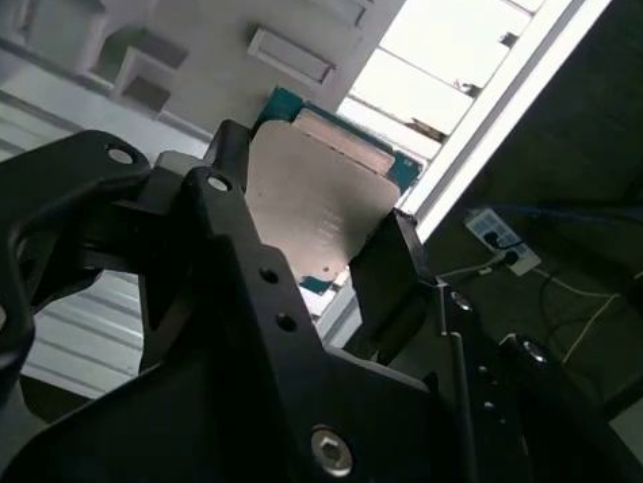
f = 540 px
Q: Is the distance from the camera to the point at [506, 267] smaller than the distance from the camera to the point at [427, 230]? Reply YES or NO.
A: NO
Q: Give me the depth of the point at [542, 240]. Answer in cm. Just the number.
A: 140.0
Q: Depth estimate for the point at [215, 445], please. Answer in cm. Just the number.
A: 6.7
